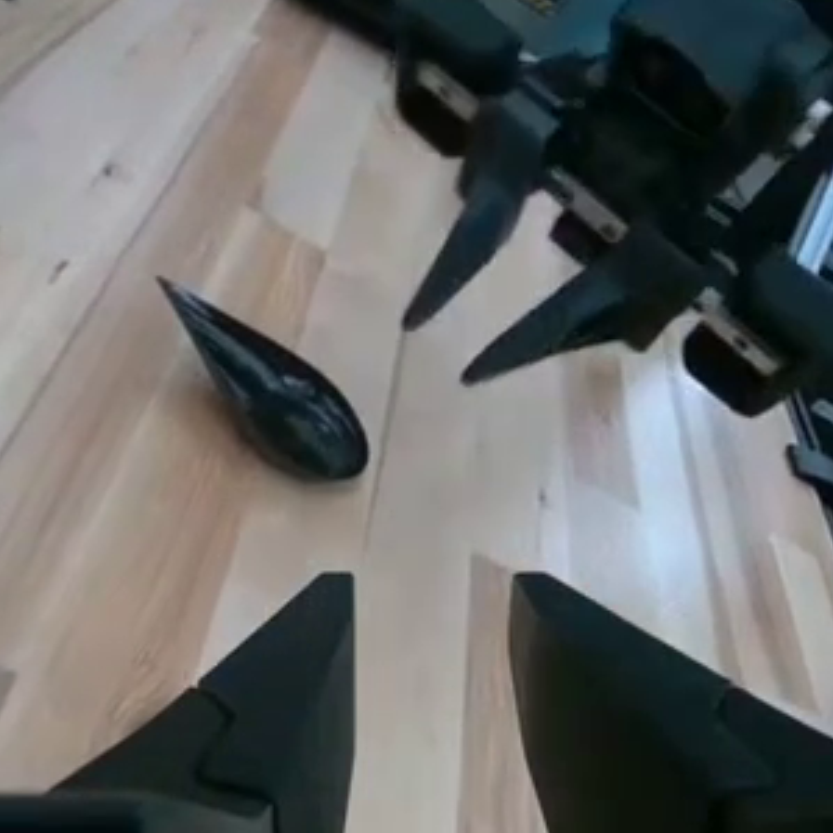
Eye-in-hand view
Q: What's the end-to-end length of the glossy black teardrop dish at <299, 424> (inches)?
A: It's 3.9 in long.
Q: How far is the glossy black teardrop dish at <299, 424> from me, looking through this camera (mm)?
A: 318 mm, roughly.
